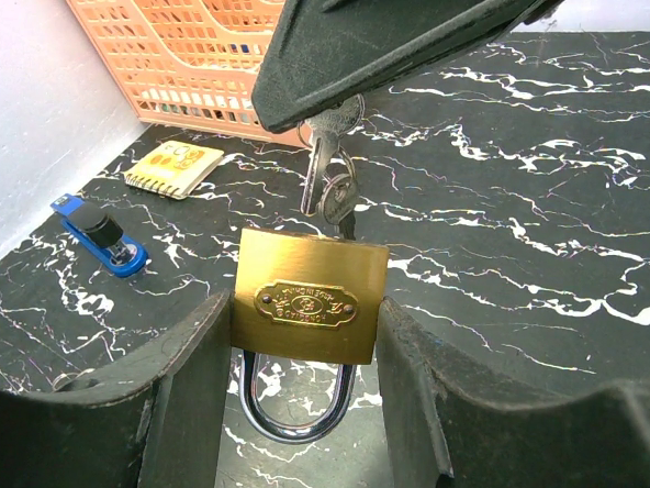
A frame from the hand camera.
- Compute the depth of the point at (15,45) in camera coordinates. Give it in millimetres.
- Approx. 470 mm
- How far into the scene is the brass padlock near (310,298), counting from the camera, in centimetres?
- Approx. 13 cm
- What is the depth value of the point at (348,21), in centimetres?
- Approx. 12 cm
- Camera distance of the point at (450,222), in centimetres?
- Approx. 37 cm
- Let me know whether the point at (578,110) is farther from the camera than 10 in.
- Yes
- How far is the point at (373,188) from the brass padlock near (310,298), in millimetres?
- Approx. 296 mm
